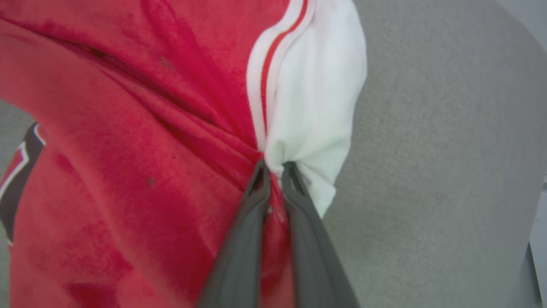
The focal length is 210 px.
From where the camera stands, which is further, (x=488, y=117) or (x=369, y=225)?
(x=488, y=117)

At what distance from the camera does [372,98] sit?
0.512 ft

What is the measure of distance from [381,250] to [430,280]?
64mm

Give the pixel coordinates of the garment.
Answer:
(141, 128)

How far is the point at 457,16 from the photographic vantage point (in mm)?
187

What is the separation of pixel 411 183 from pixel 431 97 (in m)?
0.07

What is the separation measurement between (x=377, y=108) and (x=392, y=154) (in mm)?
38

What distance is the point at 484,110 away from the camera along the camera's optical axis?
7.52 inches

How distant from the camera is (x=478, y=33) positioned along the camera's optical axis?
0.20 meters

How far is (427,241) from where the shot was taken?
17.1cm

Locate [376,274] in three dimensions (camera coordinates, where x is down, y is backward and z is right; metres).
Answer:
(0.097, -0.161, 0.082)

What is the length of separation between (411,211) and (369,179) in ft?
0.16

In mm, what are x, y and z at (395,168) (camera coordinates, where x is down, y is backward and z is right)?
(13, -161, 96)

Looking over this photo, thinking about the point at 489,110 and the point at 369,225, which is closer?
the point at 369,225

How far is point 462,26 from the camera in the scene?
18.8 cm

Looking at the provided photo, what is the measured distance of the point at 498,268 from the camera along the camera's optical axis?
0.20 meters

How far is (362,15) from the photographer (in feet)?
0.51
